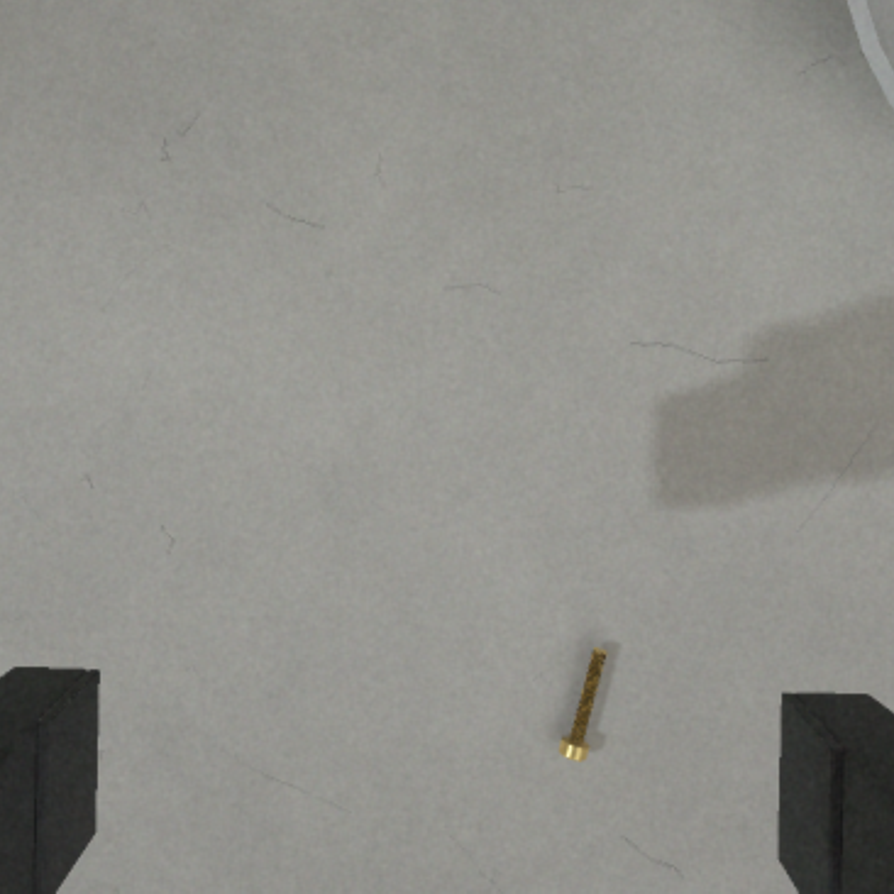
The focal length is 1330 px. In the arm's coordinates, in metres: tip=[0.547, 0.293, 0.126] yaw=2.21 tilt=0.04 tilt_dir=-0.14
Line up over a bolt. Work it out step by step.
Bolt: pixel (582, 716)
Where the gripper would land: (453, 570)
Error right in the image ≈ 0.026 m
Error up in the image ≈ -0.027 m
Image right, in the arm's axes = (cos(yaw), sin(yaw)) = (cos(2.21), sin(2.21)) = (-0.597, 0.803)
Image up, in the arm's axes = (-sin(yaw), cos(yaw)) = (-0.803, -0.597)
Move = error right * image right + error up * image up = 0.026 * (-0.597, 0.803) + (-0.027) * (-0.803, -0.597) = (0.006, 0.037) m
Target = tip + move = (0.547, 0.293) + (0.006, 0.037) = (0.553, 0.330) m
Length of the move = sqrt(0.006^2 + 0.037^2) = 0.037 m
Already lined up (within 0.02 m)? 0.037 >= 0.02, so no
